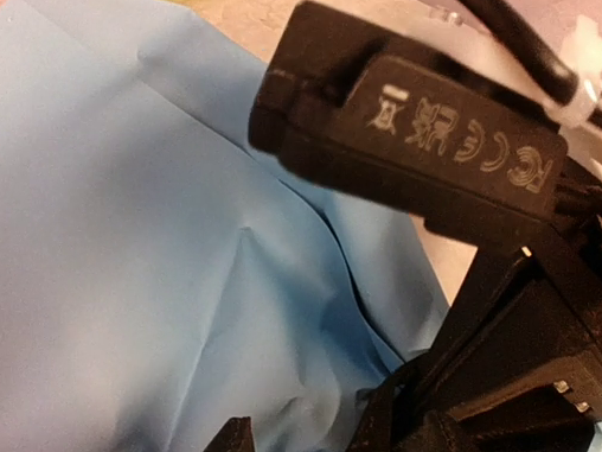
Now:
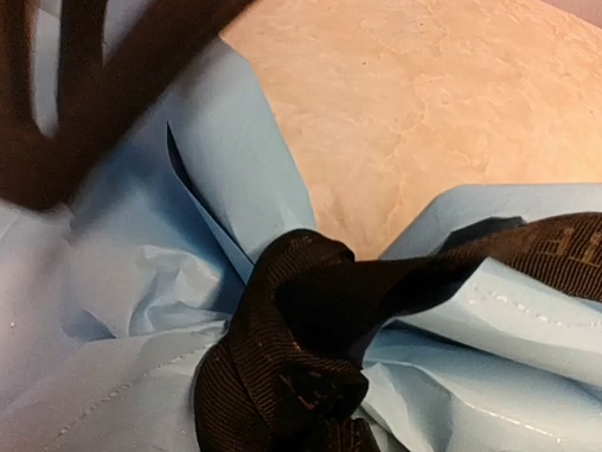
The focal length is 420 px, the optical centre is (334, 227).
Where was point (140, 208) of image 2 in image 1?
[343, 367]
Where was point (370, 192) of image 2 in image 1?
hidden
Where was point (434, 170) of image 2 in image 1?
hidden
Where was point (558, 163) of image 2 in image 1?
hidden
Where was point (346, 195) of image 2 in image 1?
hidden
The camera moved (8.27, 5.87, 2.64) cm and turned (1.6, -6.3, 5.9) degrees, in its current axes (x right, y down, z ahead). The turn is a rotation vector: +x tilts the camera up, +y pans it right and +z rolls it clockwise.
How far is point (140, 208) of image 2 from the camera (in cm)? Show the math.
In image 1: (343, 367)
Lens distortion: too large to triangulate
Estimated depth ≈ 11.6 cm
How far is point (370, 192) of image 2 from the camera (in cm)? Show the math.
In image 1: hidden, so can't triangulate
Estimated depth ≈ 18.2 cm
